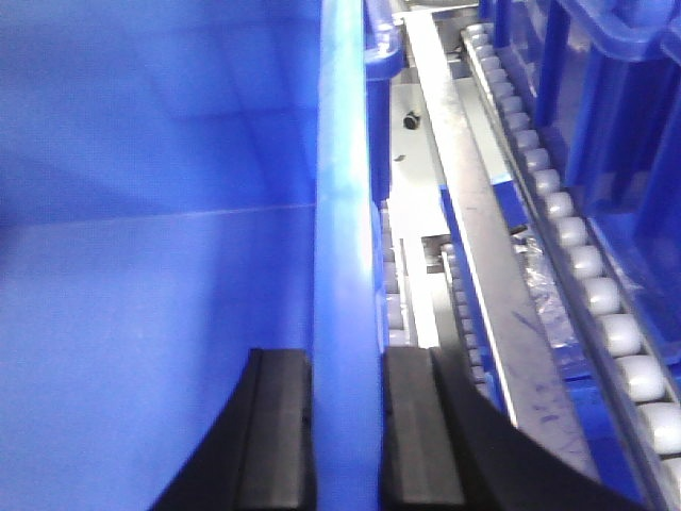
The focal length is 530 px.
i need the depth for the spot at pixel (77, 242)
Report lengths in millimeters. roughly 355 millimeters
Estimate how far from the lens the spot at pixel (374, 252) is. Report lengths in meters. roughly 0.14 meters
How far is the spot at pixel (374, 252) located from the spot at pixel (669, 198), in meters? roughly 0.32 meters
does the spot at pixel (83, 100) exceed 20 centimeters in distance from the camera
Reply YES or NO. YES
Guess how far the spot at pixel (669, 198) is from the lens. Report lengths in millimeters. roughly 370 millimeters
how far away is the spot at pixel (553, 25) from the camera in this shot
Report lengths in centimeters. roughly 46 centimeters
